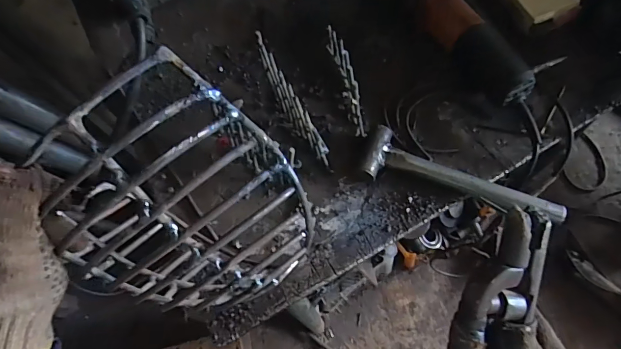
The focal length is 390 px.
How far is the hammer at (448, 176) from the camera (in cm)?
47.6
